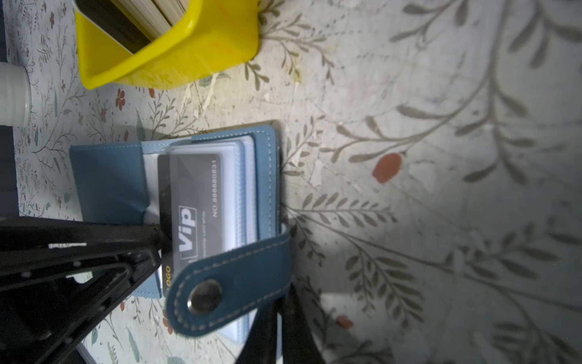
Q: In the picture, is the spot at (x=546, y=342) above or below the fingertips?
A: Below
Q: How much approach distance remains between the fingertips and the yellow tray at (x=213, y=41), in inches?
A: 1.0 inches
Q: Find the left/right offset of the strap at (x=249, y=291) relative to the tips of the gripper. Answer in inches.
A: Left: 0.4 inches
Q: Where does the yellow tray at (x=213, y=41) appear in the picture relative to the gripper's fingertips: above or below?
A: Above
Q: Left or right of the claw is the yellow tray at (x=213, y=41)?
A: Left
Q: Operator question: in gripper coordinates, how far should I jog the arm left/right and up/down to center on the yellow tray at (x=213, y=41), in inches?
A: Left: 1.0 inches, up: 3.8 inches
